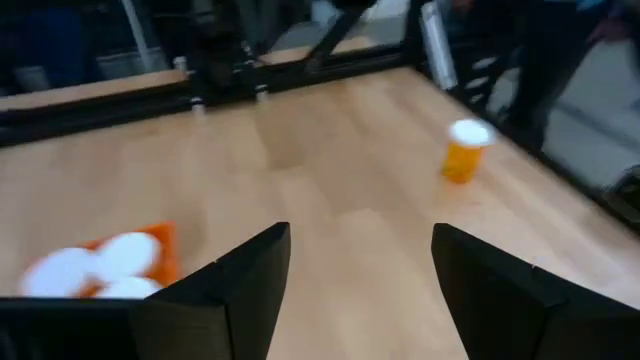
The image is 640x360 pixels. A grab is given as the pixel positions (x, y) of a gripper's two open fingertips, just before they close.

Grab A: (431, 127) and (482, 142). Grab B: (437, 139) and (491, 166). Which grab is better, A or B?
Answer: B

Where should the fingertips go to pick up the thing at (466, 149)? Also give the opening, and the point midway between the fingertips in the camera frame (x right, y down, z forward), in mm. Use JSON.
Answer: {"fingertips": [[436, 144], [491, 160]], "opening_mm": 65, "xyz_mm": [169, -37, 388]}

